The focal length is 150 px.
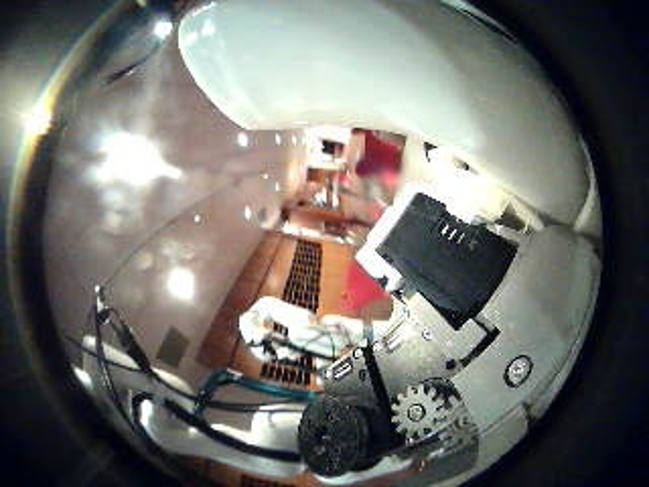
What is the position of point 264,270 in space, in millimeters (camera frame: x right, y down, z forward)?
(-1372, 743, 3546)

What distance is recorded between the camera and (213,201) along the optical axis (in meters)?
2.241

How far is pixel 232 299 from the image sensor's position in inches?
111.69

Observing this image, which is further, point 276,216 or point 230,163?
point 276,216

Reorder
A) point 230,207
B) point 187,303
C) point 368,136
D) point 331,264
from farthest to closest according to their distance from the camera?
point 331,264
point 230,207
point 187,303
point 368,136

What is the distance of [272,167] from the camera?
3990 millimetres

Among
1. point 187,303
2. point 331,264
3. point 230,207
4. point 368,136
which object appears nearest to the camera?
point 368,136

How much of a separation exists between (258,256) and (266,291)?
105.7 centimetres

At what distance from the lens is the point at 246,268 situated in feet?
11.417

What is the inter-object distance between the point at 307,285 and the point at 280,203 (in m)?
2.970

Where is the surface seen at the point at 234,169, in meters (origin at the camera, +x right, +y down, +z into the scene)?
(-1.679, -1.354, 2.556)

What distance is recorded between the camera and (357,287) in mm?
1264

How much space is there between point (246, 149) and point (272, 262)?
2.716 m

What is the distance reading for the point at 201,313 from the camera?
212.2 centimetres

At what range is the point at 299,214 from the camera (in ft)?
17.305

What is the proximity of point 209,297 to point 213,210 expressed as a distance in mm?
1588

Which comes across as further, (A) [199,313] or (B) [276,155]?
(B) [276,155]

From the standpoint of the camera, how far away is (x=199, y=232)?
203.3cm

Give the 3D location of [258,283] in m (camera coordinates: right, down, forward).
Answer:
(-1.426, 0.973, 3.270)

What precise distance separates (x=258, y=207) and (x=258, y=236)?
2.555 feet

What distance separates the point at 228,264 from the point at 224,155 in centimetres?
211.6

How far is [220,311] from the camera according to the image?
257.8 centimetres
